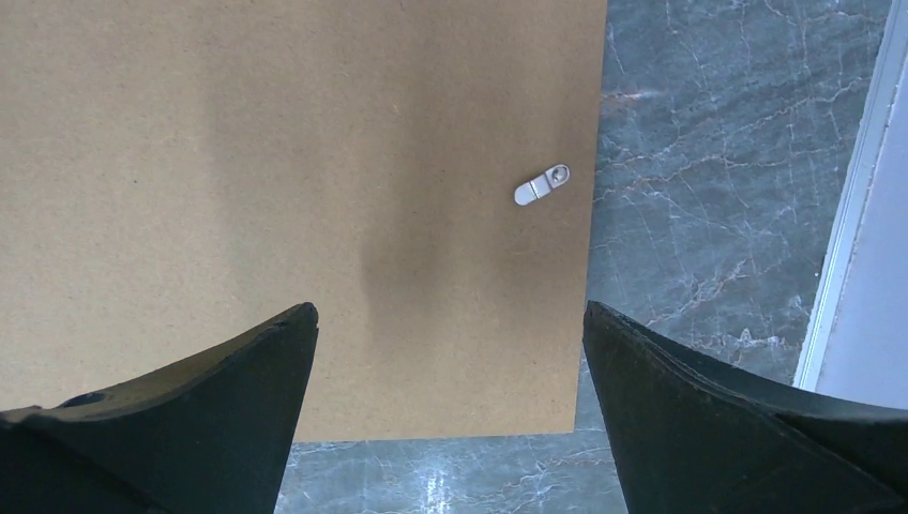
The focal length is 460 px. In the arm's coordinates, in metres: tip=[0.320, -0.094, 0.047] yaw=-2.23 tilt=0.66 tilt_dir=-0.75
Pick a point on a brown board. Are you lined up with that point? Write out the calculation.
Brown board: pixel (272, 152)
Spot straight below the gripper: (442, 280)
Error right in the image ≈ -0.062 m
Error up in the image ≈ 0.051 m
Image right, in the arm's axes = (cos(yaw), sin(yaw)) = (cos(-2.23), sin(-2.23)) = (-0.612, -0.790)
Image up, in the arm's axes = (-sin(yaw), cos(yaw)) = (0.790, -0.612)
Move = error right · image right + error up · image up = -0.062 · (-0.612, -0.790) + 0.051 · (0.790, -0.612) = (0.078, 0.018) m
Target = tip + move = (0.320, -0.094) + (0.078, 0.018) = (0.398, -0.076) m
Distance to move = √(0.078² + 0.018²) = 0.080 m
Lined up (within 0.02 m)? 0.080 ≥ 0.02, so no
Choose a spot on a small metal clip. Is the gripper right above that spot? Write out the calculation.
Small metal clip: pixel (538, 187)
Spot straight below the gripper: (442, 280)
Error right in the image ≈ 0.036 m
Error up in the image ≈ 0.037 m
Image right, in the arm's axes = (cos(yaw), sin(yaw)) = (cos(-2.23), sin(-2.23)) = (-0.612, -0.790)
Image up, in the arm's axes = (-sin(yaw), cos(yaw)) = (0.790, -0.612)
Move = error right · image right + error up · image up = 0.036 · (-0.612, -0.790) + 0.037 · (0.790, -0.612) = (0.007, -0.051) m
Target = tip + move = (0.320, -0.094) + (0.007, -0.051) = (0.327, -0.145) m
Distance to move = √(0.007² + (-0.051)²) = 0.051 m
Lined up (within 0.02 m)? 0.051 ≥ 0.02, so no
